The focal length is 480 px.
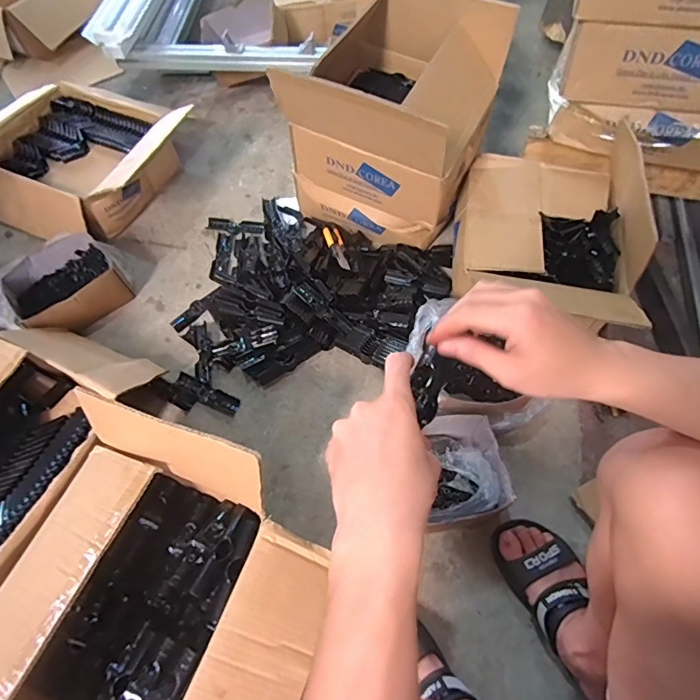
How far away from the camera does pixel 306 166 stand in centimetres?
93.1

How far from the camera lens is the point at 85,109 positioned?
114.1 centimetres

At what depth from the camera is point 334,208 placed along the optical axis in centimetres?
99.4

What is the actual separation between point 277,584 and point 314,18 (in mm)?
1369

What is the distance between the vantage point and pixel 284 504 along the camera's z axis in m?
0.78

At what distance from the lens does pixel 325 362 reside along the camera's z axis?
915 millimetres

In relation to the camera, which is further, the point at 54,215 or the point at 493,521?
the point at 54,215

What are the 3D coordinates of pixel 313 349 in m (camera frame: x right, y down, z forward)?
(-0.070, -0.001, 0.906)

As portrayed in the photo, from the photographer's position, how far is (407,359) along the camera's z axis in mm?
382

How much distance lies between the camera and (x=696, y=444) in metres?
0.39

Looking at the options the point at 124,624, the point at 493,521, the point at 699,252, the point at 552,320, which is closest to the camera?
the point at 552,320

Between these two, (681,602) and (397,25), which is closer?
(681,602)

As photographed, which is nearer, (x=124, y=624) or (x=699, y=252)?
(x=124, y=624)

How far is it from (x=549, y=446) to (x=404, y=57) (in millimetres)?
787

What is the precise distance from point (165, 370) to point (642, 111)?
0.95m

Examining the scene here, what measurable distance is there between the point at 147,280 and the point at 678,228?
114.3 centimetres

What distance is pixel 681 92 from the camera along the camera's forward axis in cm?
77.7

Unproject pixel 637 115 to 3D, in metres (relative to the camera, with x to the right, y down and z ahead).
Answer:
(0.502, -0.410, 0.826)

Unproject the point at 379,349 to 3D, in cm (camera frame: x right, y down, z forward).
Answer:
(5.4, -0.2, 88.6)

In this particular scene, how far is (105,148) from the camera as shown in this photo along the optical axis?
1.10m

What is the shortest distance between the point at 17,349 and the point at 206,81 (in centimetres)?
95.3

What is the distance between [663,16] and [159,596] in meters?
1.12

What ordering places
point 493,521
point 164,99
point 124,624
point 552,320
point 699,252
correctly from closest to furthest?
point 552,320
point 124,624
point 493,521
point 699,252
point 164,99
